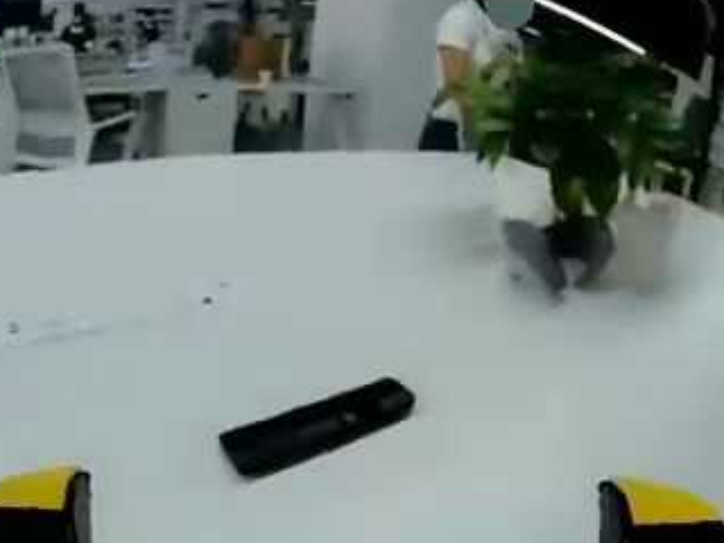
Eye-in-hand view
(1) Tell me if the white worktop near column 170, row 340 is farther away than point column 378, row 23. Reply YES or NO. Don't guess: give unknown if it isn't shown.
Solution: NO
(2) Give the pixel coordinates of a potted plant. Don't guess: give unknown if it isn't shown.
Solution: column 582, row 132
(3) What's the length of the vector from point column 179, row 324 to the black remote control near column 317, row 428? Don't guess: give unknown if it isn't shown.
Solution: 18.5 centimetres
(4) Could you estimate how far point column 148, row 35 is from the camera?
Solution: 414.3 centimetres
